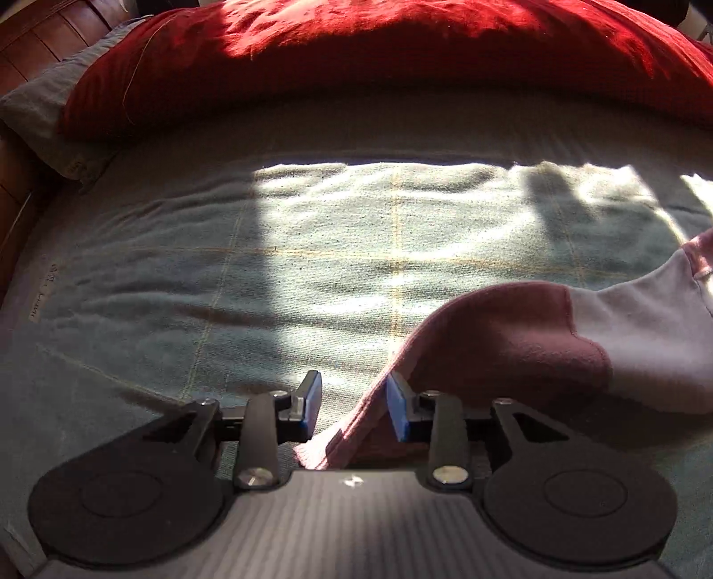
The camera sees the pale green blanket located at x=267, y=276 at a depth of 11 inches.
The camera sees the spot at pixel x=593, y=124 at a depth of 12 inches.
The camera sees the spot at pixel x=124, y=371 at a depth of 10 inches.
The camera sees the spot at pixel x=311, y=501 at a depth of 2 inches.
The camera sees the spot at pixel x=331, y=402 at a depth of 8 inches.
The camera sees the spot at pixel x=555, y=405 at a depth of 7 inches.
